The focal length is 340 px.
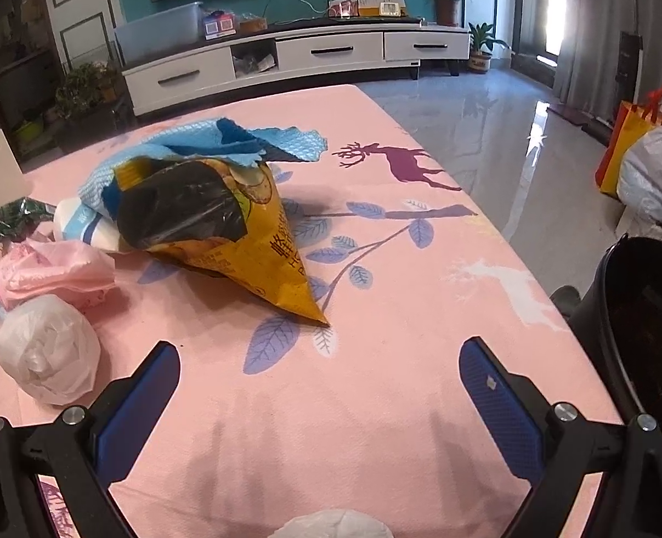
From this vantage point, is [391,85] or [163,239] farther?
[391,85]

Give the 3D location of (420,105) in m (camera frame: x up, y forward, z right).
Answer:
(0.803, 1.495, 0.452)

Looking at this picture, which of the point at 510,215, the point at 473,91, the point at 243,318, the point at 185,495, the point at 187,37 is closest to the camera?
the point at 185,495

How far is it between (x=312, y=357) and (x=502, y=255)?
0.15m

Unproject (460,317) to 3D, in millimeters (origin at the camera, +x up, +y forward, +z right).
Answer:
(-29, 190, 77)

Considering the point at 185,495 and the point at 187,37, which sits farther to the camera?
the point at 187,37

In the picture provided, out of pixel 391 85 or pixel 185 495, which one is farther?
pixel 391 85

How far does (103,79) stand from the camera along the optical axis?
1.39m

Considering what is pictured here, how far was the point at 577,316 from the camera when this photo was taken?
0.686 feet

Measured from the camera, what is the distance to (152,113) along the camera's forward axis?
62.15 inches

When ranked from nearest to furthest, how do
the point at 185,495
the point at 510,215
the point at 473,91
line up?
the point at 185,495
the point at 510,215
the point at 473,91

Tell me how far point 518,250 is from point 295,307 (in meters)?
0.81

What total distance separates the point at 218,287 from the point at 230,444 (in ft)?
0.35

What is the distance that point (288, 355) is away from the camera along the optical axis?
18.1 cm

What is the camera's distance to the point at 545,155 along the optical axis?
1.14 m

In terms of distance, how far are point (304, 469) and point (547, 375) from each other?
0.454ft

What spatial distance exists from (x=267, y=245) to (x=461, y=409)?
128mm

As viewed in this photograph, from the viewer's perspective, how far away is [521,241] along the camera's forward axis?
81.8 centimetres

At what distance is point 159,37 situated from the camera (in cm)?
133.3

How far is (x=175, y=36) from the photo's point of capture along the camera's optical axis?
135.3 centimetres

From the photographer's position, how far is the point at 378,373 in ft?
0.56

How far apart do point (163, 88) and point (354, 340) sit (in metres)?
1.87

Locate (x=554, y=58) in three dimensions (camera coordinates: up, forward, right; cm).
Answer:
(164.5, 187.2, 182.3)
